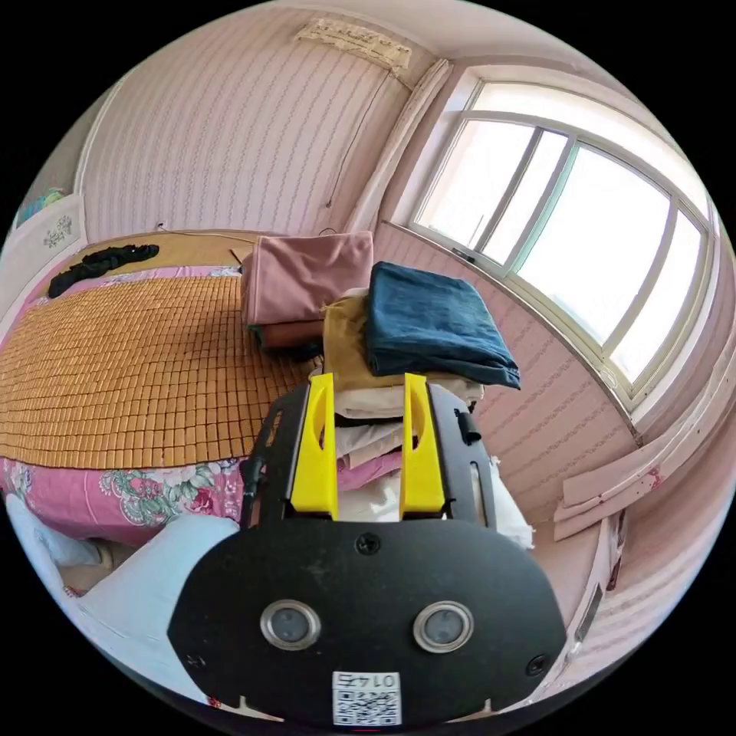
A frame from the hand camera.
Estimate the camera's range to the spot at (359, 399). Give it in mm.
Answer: around 314 millimeters
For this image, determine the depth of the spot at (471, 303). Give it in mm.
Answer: around 424 millimeters
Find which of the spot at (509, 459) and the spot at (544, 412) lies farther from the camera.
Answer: the spot at (509, 459)
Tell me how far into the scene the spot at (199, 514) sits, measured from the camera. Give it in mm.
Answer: around 247 millimeters
